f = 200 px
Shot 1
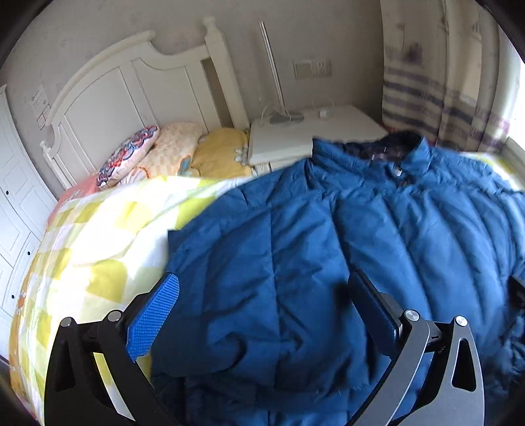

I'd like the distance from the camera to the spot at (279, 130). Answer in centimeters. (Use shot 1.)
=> 73.0 cm
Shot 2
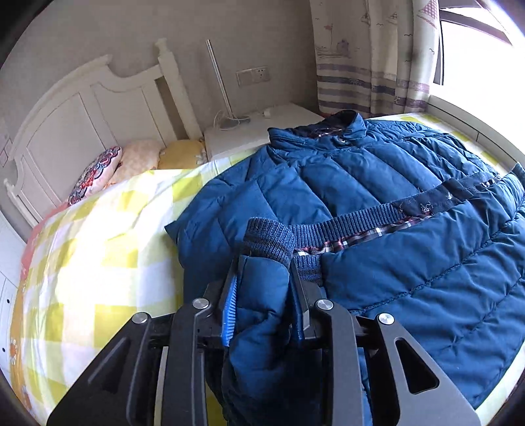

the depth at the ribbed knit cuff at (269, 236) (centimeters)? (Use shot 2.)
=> 11.6 cm
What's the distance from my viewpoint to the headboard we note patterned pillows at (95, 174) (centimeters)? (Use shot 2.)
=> 57.4 cm
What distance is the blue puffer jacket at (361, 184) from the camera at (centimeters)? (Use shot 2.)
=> 19.3 cm
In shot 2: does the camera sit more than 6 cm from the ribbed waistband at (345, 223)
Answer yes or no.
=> yes
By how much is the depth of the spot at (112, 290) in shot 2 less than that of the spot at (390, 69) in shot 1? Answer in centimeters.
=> 30.2 cm
